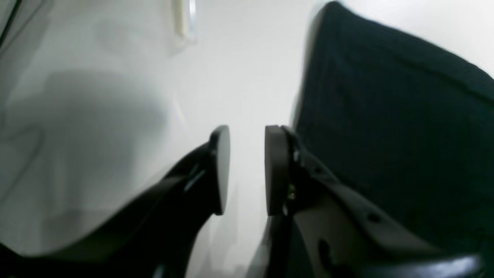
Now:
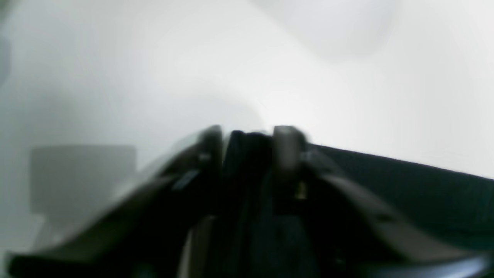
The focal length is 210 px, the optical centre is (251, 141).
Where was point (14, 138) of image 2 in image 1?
out of view
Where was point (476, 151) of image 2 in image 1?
[465, 47]
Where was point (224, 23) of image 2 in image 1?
out of view
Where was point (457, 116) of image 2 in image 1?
[450, 26]
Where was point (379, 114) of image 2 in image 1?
[402, 16]
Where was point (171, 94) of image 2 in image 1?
out of view
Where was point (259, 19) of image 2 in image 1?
out of view
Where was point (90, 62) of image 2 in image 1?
out of view
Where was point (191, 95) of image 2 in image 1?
out of view
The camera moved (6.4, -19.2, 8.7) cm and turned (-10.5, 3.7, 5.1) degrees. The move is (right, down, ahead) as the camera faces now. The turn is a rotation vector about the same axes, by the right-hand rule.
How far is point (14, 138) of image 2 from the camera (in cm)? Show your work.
Same point in image 1: out of view, so can't triangulate
Depth ≈ 10.5 cm
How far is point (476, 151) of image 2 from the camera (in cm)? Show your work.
Same point in image 1: (465, 47)
Lens distortion: too large to triangulate
Depth ≈ 15.6 cm
